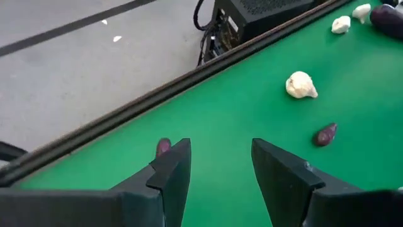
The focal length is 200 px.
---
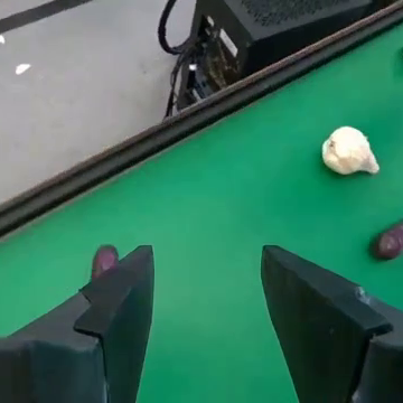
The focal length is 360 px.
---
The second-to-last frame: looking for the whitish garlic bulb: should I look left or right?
right
